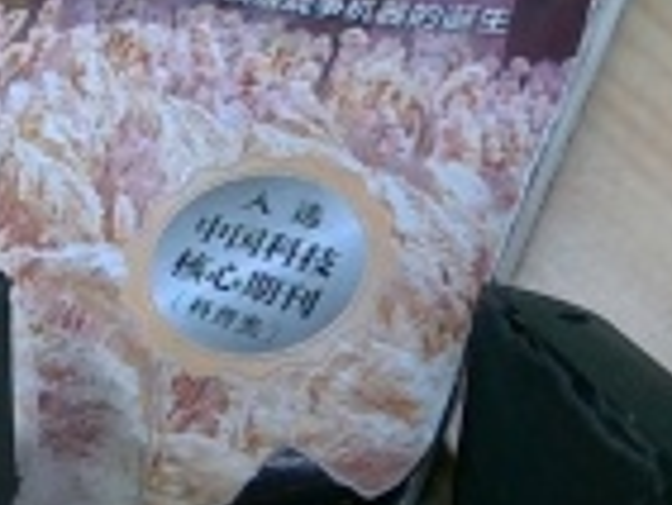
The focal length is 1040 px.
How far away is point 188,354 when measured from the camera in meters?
0.121

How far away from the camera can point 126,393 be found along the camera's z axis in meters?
0.119

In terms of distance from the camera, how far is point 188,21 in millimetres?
163

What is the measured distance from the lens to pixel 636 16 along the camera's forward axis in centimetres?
15.0

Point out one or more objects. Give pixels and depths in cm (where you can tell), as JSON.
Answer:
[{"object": "magazine", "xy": [197, 116]}, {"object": "round silver sticker", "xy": [254, 264], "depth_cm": 12.8}]

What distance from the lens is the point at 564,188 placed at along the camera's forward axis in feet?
0.429
